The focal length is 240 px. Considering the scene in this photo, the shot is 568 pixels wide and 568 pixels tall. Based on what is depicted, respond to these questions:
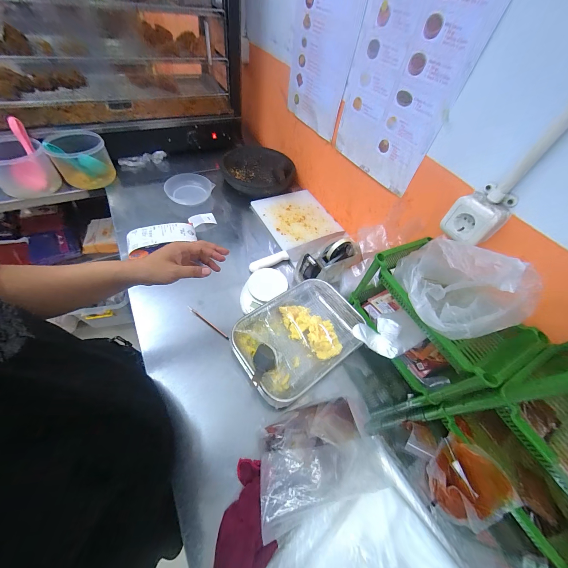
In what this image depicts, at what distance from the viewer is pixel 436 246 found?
1.352 feet

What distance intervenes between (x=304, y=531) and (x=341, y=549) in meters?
0.063

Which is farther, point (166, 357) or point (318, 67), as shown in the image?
point (318, 67)

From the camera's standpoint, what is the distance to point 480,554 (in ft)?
1.430

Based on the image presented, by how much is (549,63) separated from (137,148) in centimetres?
116.3

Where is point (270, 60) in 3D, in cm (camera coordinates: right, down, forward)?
(-5.2, -85.4, 91.3)

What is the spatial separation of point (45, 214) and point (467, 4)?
1.605 metres

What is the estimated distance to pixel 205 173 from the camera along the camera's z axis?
1025mm

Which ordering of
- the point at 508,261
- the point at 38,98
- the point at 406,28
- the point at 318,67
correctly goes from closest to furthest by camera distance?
the point at 508,261 < the point at 406,28 < the point at 318,67 < the point at 38,98

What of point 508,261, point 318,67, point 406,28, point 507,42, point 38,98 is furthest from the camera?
point 38,98

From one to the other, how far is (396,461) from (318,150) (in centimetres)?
90.3

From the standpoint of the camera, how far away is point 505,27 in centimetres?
36.1

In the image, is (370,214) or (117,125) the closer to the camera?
(370,214)

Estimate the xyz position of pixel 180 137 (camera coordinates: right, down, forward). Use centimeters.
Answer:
(-43.4, -61.2, 100.1)

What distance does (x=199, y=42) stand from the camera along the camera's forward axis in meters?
0.933

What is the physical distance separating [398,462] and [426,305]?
0.316m

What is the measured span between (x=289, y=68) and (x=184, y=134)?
479 millimetres

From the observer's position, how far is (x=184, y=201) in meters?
0.839

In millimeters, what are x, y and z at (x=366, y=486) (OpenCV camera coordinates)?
(137, 336, 397)

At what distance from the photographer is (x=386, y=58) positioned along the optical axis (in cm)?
53.2

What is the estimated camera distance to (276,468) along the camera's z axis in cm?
38.9

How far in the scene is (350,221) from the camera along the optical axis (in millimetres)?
814
